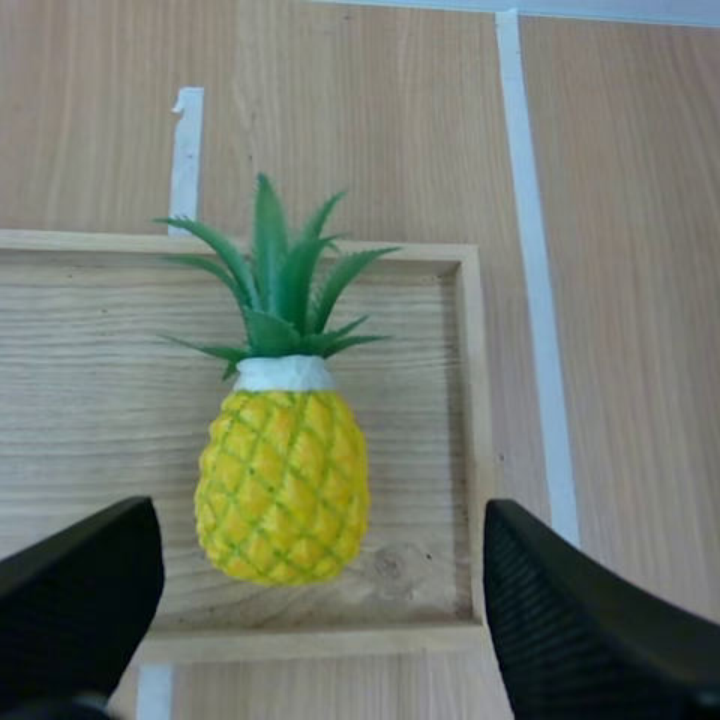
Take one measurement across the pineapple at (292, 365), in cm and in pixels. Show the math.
Real size ≈ 12.7 cm
Edge pixels: (271, 183), (318, 581)
Apparent size = √((318 - 271)² + (581 - 183)²) = 401 px
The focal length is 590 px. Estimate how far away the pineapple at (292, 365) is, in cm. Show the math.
Depth = focal length × real size / apparent size = 590 × 12.7 / 401 = 18.7 cm
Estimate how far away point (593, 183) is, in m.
0.292
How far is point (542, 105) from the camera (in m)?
0.301
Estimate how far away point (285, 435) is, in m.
0.180
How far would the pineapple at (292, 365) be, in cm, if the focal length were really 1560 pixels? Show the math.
Depth = focal length × real size / apparent size = 1560 × 12.7 / 401 = 49.4 cm
